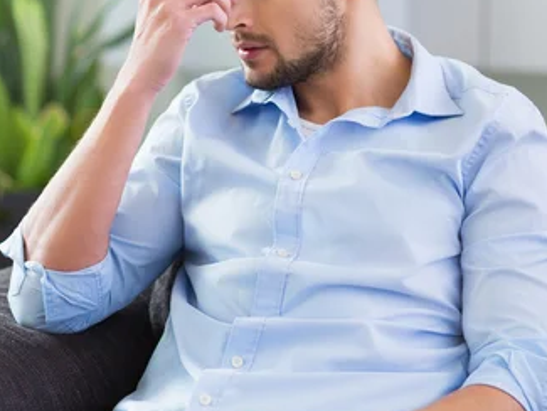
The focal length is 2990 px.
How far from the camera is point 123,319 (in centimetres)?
367

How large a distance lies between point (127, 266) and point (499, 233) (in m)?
0.55

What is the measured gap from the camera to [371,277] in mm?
3247

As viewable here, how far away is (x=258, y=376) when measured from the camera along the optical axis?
3.21 m

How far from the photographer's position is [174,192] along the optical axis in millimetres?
3566

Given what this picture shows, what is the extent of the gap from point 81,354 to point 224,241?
22cm

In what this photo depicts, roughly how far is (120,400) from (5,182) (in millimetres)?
3295

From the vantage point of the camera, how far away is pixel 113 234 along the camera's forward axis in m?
3.51

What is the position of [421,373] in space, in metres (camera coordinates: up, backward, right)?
(-0.18, -3.19, 0.16)

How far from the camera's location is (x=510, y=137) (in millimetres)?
3267

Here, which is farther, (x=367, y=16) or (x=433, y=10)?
(x=433, y=10)

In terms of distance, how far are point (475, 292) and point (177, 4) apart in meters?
0.52

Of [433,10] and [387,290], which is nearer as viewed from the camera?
[387,290]

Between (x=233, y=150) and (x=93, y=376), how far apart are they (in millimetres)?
310

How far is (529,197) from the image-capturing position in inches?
125

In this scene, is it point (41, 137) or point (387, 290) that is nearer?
point (387, 290)

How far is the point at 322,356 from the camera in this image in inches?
127

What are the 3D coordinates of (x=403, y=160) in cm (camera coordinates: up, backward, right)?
(5, -332, 14)

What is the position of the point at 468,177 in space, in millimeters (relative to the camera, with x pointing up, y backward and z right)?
(30, -3282, 213)

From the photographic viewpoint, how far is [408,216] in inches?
129

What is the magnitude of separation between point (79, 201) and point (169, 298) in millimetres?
314
